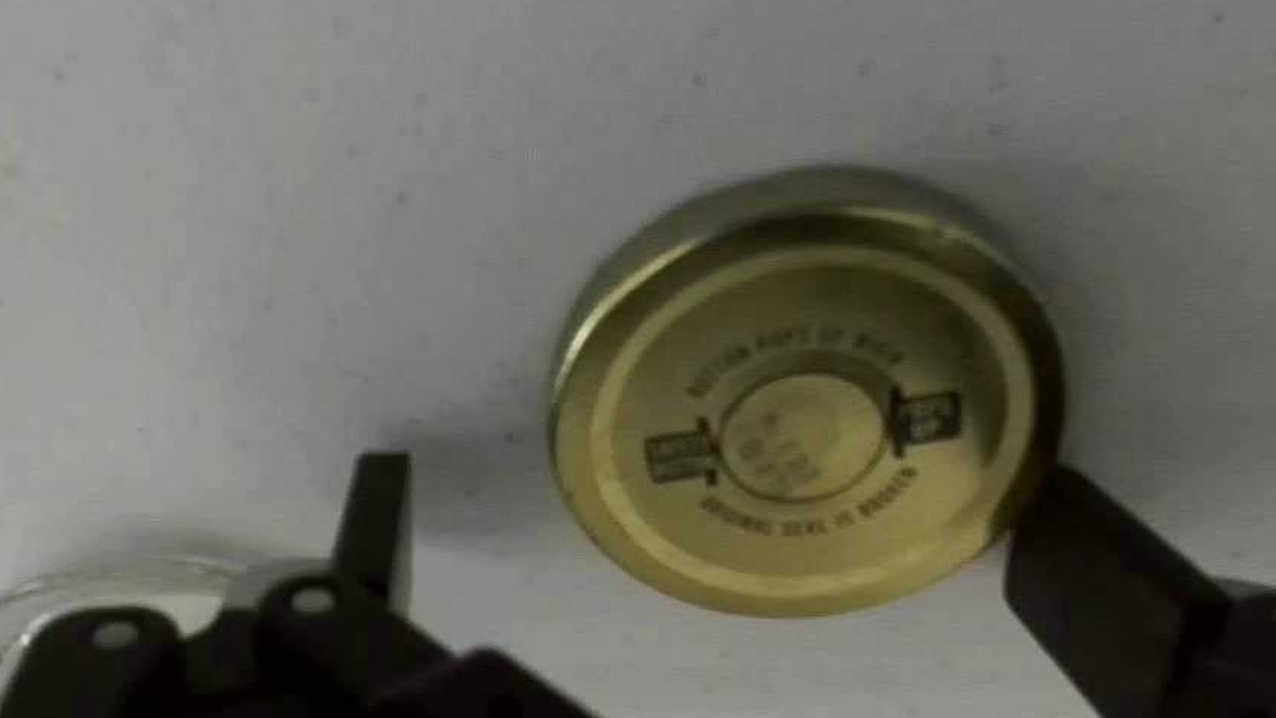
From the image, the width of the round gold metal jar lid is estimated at 2.5 inches.
